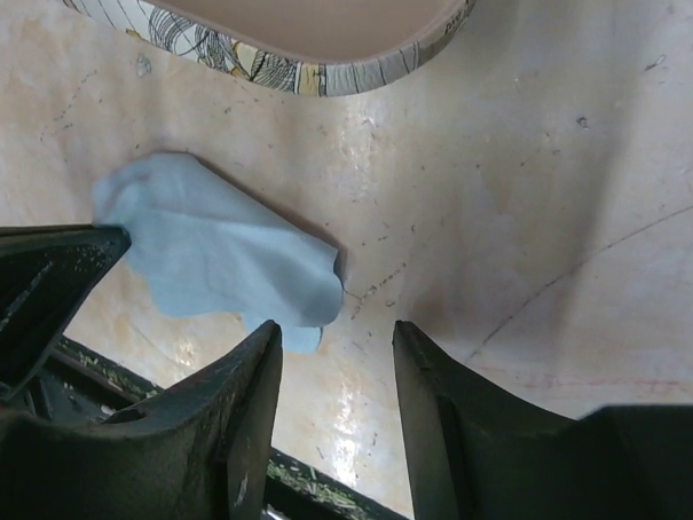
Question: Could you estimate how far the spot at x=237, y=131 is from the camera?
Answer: 16.6 cm.

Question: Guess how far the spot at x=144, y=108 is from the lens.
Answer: 18.9 cm.

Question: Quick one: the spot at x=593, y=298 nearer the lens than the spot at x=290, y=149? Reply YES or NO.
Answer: YES.

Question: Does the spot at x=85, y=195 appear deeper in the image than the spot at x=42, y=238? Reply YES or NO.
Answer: YES.

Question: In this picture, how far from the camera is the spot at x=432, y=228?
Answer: 13.7 cm.

